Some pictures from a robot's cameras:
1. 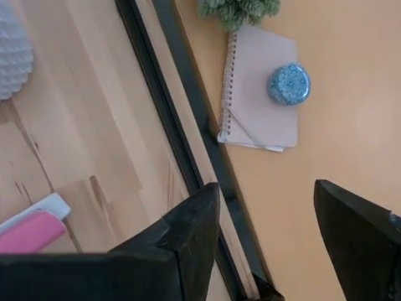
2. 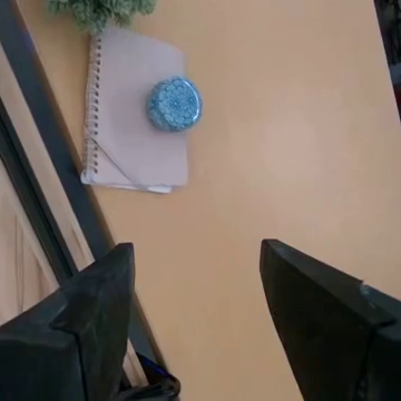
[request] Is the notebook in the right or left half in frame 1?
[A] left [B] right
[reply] [B] right
